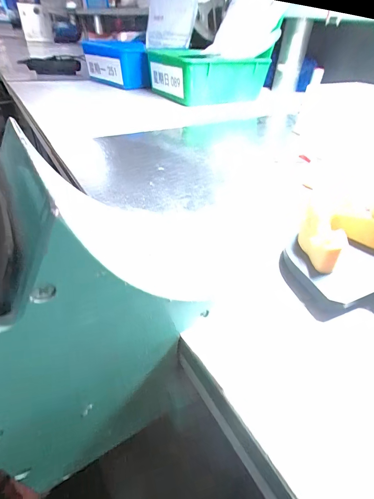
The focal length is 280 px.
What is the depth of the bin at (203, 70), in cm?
49.1
